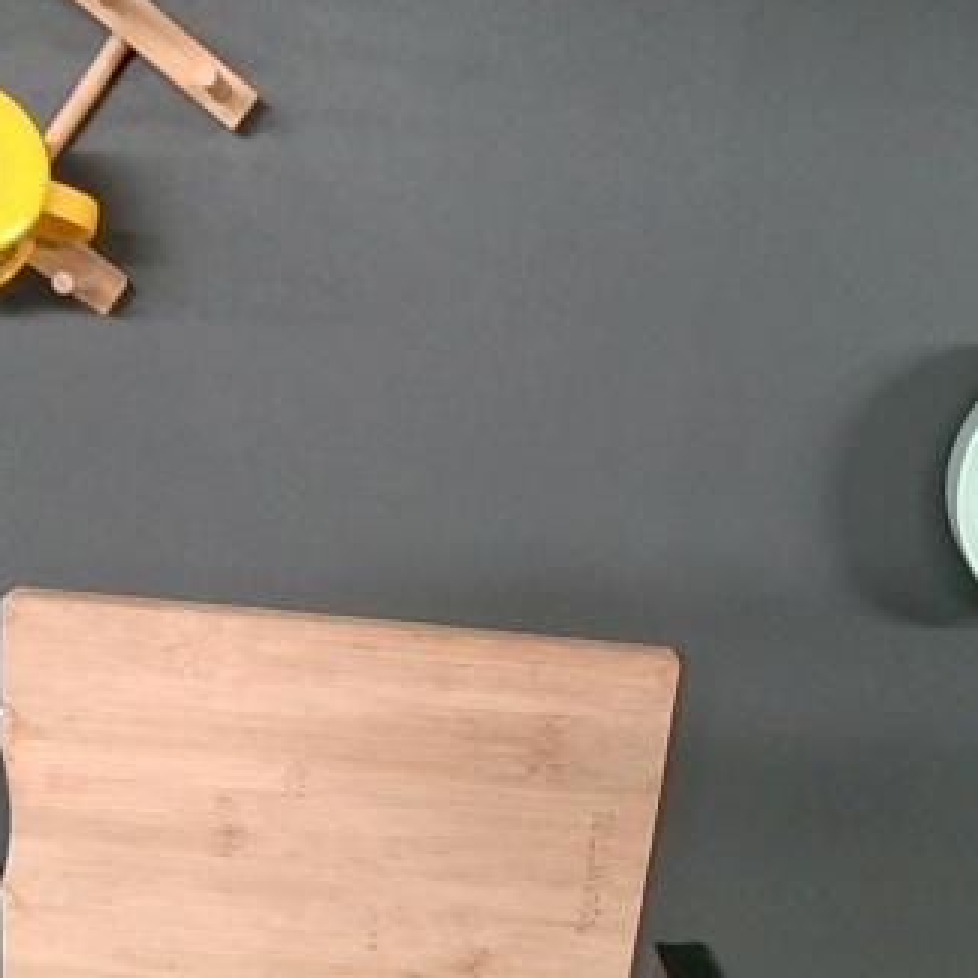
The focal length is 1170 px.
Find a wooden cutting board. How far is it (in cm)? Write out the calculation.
Pixel: (306, 831)
Endpoints: (14, 803), (648, 863)
Size in the image = √((648 − 14)² + (863 − 803)²) = 637 px
True size ≈ 32.5 cm
Distance = focal length × true size ÷ size in the image = 1170 × 32.5 ÷ 637 = 59.7 cm
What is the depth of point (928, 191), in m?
0.521
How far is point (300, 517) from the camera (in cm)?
56.7
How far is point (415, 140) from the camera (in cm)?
52.2
